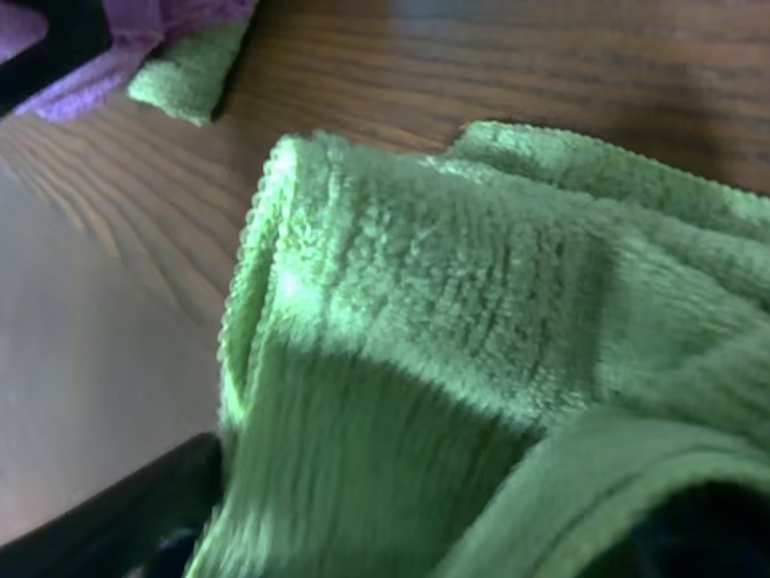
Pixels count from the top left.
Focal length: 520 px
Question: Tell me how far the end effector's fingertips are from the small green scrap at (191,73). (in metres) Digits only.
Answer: 0.215

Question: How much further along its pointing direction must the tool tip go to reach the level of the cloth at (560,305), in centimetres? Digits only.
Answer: 1.7

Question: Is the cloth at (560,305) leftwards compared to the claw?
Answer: nope

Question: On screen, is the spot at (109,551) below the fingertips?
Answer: yep

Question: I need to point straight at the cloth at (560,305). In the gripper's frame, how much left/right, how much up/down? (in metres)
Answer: 0.026 to the right, 0.026 up

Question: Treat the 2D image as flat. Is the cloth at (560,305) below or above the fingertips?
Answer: above

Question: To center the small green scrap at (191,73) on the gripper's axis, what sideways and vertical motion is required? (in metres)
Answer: 0.105 to the left, 0.062 up

